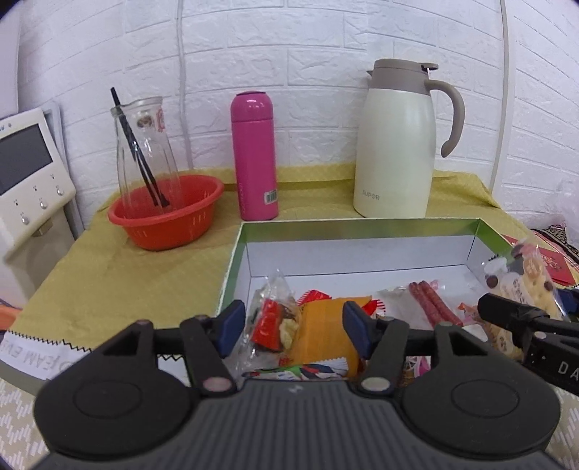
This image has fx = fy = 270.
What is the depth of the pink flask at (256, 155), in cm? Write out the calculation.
True size: about 6.4 cm
Opposite edges: (233, 157), (275, 155)
Size in pixels = sqrt((275 - 233)^2 + (157 - 155)^2) = 42 px
Depth = focal length * true size / size in pixels = 270 * 6.4 / 42 = 41.1 cm
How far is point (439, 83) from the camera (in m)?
0.30
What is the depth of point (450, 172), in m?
0.50
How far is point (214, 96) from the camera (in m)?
0.40
